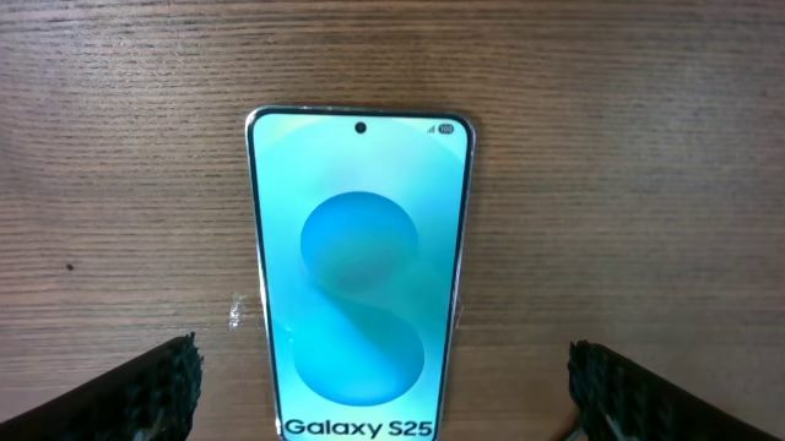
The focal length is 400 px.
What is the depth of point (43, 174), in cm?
13.1
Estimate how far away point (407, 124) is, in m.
0.122
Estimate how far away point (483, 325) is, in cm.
16.3
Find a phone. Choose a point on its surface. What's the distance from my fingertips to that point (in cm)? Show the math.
Where the fingertips would meet: at (389, 362), depth ≈ 9.5 cm
Phone: at (361, 170), depth ≈ 12.7 cm
Ahead = object depth − fingertip depth = 12.7 − 9.5 = 3.2 cm
Right of the fingertips ≈ -0.9 cm
Down from the fingertips ≈ -5.0 cm
Total distance = √(ahead² + right² + down²) = √(3.2² + (-0.9)² + (-5.0)²) = 6.0 cm
